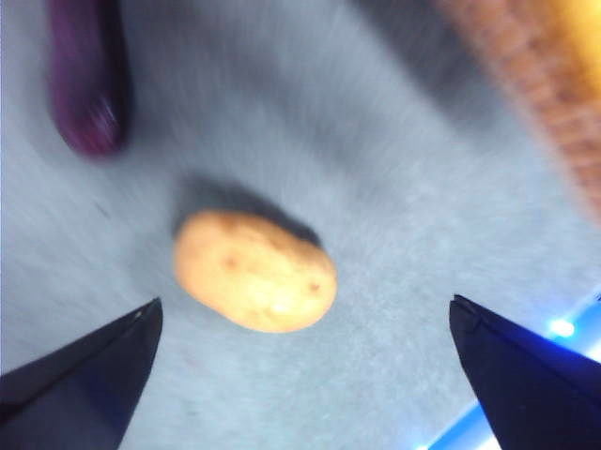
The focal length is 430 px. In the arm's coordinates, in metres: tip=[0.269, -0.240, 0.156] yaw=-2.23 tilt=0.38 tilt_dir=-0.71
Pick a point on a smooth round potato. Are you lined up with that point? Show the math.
Smooth round potato: pixel (254, 272)
Spot straight below the gripper: (304, 280)
Gap right in the picture ≈ -0.026 m
Gap up in the picture ≈ 0.005 m
Picture right, in the arm's axes = (cos(yaw), sin(yaw)) = (cos(-2.23), sin(-2.23)) = (-0.612, -0.790)
Picture up, in the arm's axes = (-sin(yaw), cos(yaw)) = (0.790, -0.612)
Move = gap right · picture right + gap up · picture up = -0.026 · (-0.612, -0.790) + 0.005 · (0.790, -0.612) = (0.020, 0.017) m
New position = tip + move = (0.269, -0.240) + (0.020, 0.017) = (0.289, -0.223) m
Length of the move = √(0.020² + 0.017²) = 0.026 m
Lined up (within 0.02 m)? 0.026 ≥ 0.02, so no
